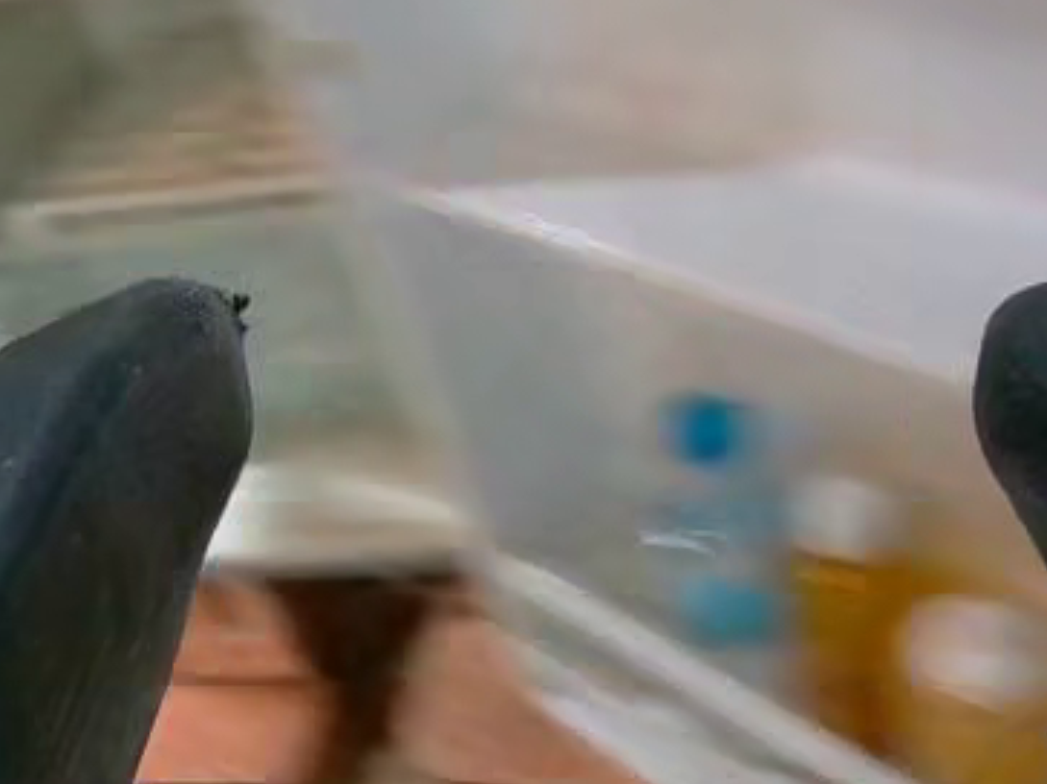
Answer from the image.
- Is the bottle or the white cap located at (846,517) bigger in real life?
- the bottle
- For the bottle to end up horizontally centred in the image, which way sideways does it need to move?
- left
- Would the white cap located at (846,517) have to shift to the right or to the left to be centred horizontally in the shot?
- left
